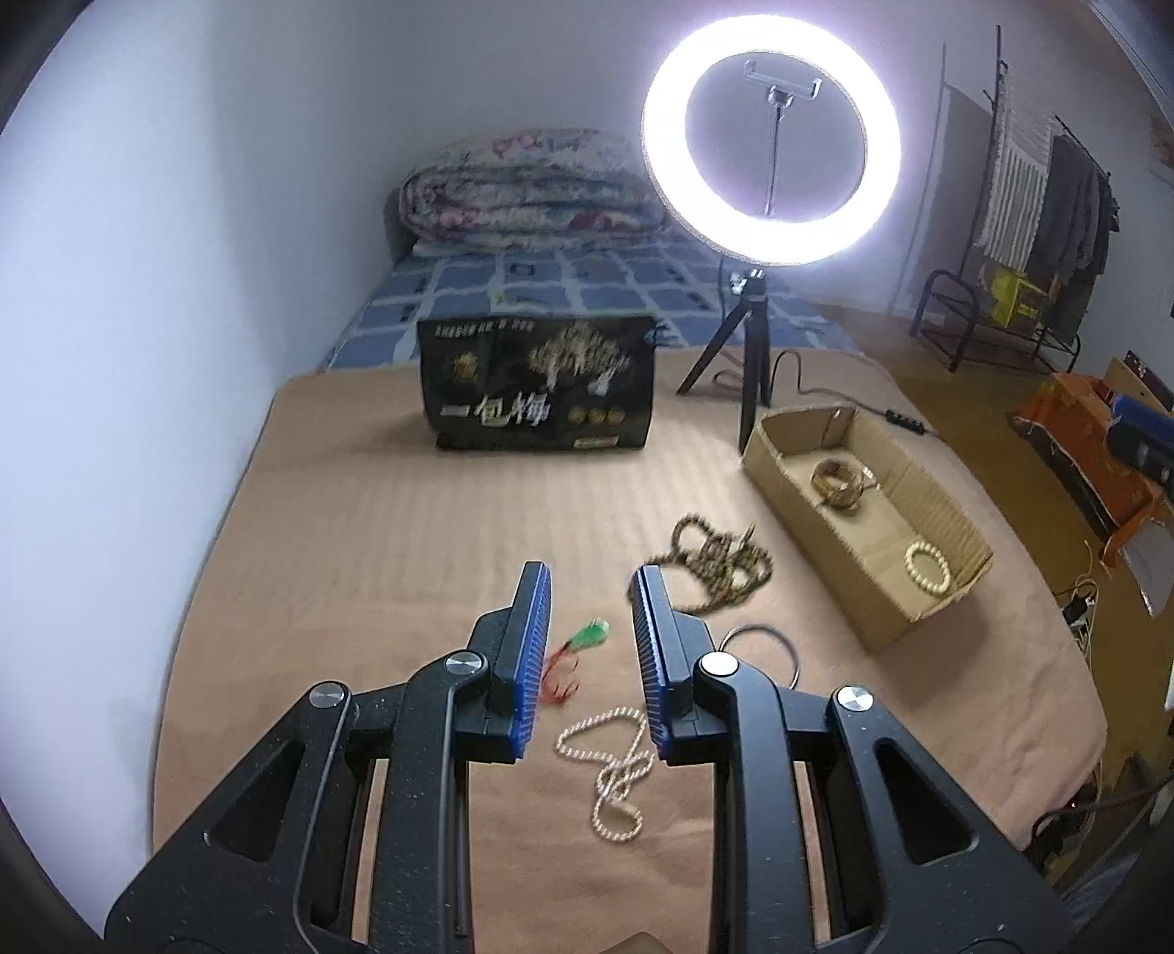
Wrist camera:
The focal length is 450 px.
Horizontal move in the image needed to bring the small tripod @ <752, 348> to the black printed bag @ <535, 382>: left.
Compared with the black printed bag @ <535, 382>, the cardboard box @ <916, 602> sits to the right in the photo.
Considering only the image's vertical axis, the way the black printed bag @ <535, 382> lies from the cardboard box @ <916, 602> is up.
